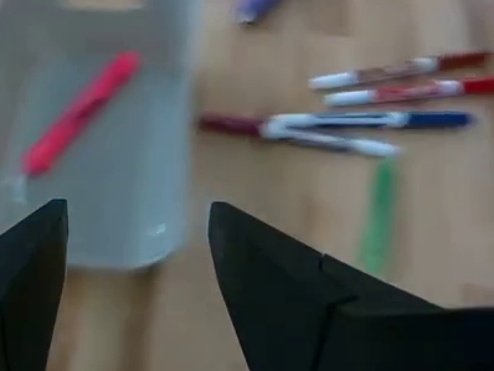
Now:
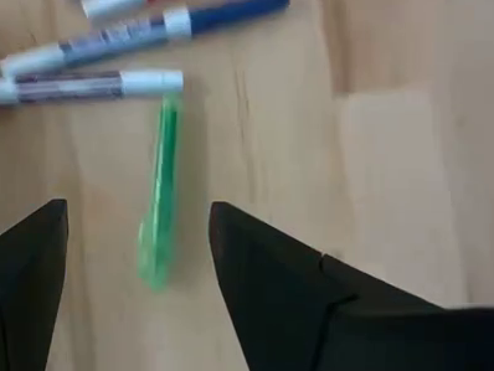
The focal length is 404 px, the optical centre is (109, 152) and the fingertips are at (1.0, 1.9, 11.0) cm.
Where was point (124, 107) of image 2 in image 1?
[352, 159]
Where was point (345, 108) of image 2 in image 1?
out of view
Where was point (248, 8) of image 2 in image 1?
[441, 119]
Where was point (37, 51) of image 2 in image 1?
[299, 114]
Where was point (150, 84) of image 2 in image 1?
[375, 149]
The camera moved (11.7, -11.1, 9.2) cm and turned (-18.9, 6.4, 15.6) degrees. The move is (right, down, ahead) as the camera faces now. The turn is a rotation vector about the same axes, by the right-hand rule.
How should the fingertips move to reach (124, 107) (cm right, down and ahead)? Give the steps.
In image 1: (352, 159)
Lens distortion: small
With the camera's turn undone = (352, 159) rotated by (18.9, -6.4, -15.6) degrees = (285, -36)
Parallax in x = 285 - 124 = 161 px
Pixels from centre = 285 - 109 = 176 px
Depth = (focal length * move right - pixels from centre * move ahead) / parallax = (404 * 11.7 - 176 * 9.2) / 161 = (4726.8 - 1619.2) / 161 = 3107.6 / 161 = 19.3 cm
Right of the camera = (x - centre x) * depth / focal length = (124 - 109) * 19.3 / 404 = 0.7 cm
Down from the camera = (y - centre y) * depth / focal length = (107 - 152) * 19.3 / 404 = -2.1 cm
Offset = (right, down, depth) - fingertips = (0.7, -2.1, 19.3) - (1.0, 1.9, 11.0) = (-0.3, -4.0, 8.3) cm
Between the fingers? no
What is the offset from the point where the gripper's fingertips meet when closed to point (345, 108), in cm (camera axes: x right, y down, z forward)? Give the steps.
In image 1: out of view, so can't triangulate
Depth by eye ~ 18.4 cm
Right of the camera ~ 10.9 cm
Down from the camera ~ -2.0 cm
Offset = (right, down, depth) - fingertips = (10.9, -2.0, 18.4) - (1.0, 1.9, 11.0) = (9.9, -3.9, 7.4) cm
Between the fingers? no
